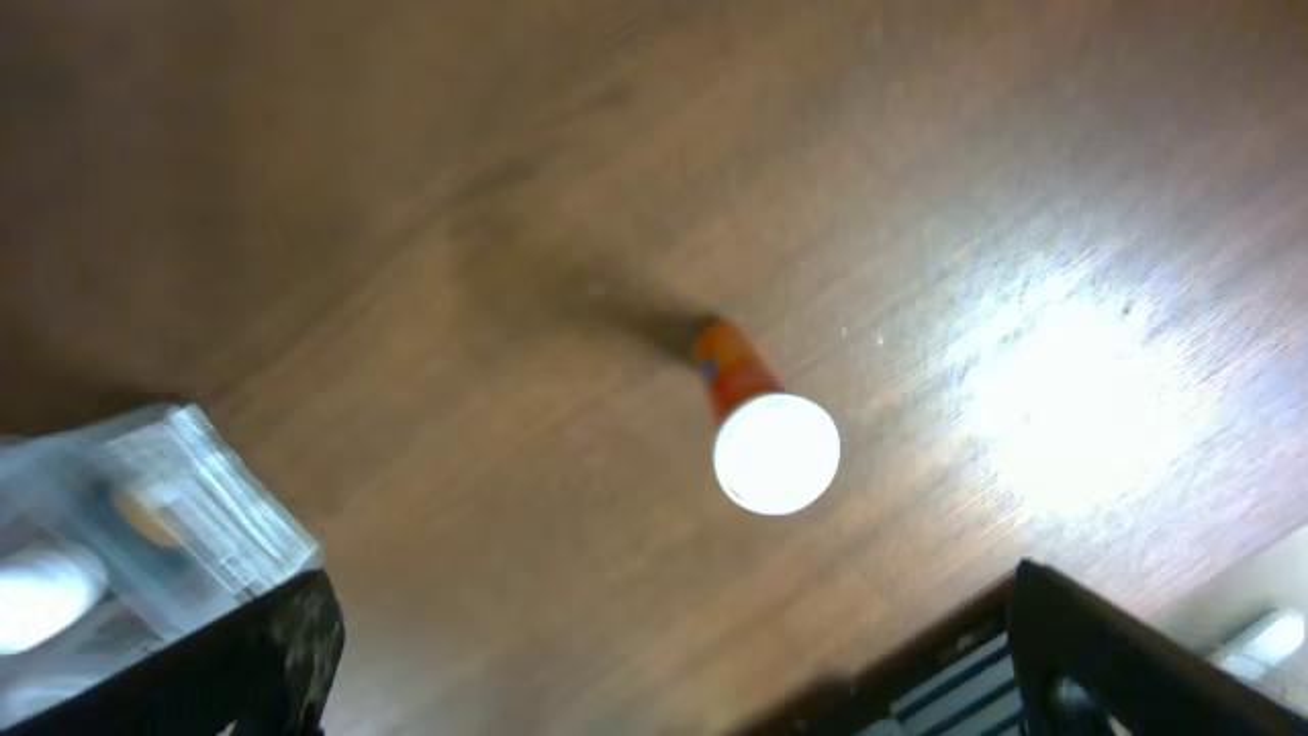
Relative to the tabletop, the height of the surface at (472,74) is zero millimetres.
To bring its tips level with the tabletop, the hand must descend two hundred twenty-six millimetres.
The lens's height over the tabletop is three hundred ten millimetres.
